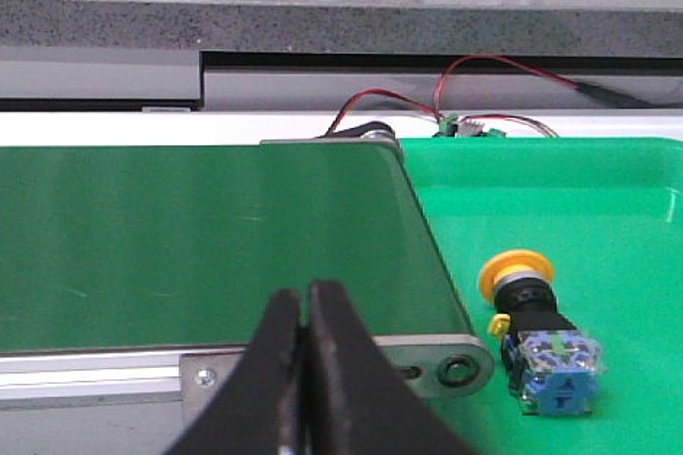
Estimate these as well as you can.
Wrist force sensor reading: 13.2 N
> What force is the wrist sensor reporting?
The wrist sensor is reporting a force of 13.2 N.
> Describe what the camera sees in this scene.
A dark green conveyor belt with a metal frame takes up the left and middle of the view, and a bright green tray is on the right. In the tray lies a push button with a yellow-orange cap, a black body and a clear and blue block at its end. Red and black wires run behind the belt and tray, and the dark gripper shows at the bottom.
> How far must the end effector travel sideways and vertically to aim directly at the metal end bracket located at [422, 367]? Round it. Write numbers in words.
four centimetres to the right, then ten centimetres down
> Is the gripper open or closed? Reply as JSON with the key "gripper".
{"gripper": "closed"}
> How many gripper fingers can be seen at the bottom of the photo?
Two fingers
